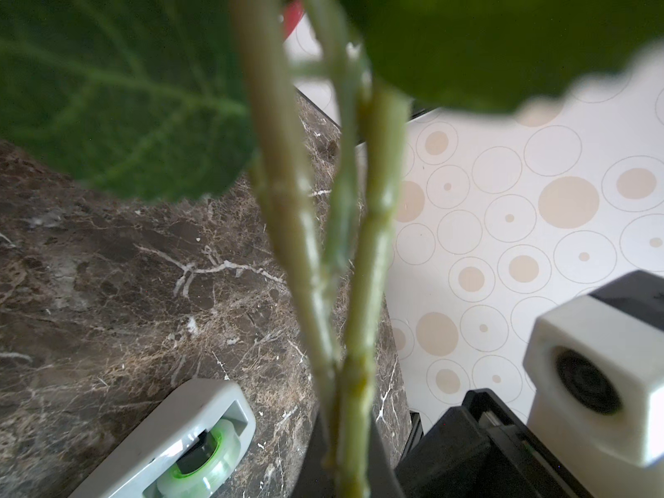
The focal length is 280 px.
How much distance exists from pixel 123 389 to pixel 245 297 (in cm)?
13.2

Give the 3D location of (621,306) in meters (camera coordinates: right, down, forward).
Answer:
(0.086, 0.016, 0.079)

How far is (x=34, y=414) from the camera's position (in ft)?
0.535

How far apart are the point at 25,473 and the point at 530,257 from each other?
0.771 meters

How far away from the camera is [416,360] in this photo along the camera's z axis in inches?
28.55

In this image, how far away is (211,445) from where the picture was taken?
0.191 metres

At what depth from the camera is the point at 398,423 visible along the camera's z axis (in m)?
0.598

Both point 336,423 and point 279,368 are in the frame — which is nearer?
point 336,423

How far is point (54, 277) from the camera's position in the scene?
184 millimetres

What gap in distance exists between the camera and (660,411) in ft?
0.222

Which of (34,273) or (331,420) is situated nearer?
(331,420)

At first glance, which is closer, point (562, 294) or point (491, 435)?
point (491, 435)

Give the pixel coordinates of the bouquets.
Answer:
[375, 242]

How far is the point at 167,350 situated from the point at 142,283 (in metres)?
0.055

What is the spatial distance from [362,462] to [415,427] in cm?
74.0

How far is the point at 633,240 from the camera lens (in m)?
0.531

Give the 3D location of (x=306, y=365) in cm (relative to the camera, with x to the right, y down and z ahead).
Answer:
(-3.3, 14.6, 37.5)

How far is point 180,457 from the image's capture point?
0.183 metres
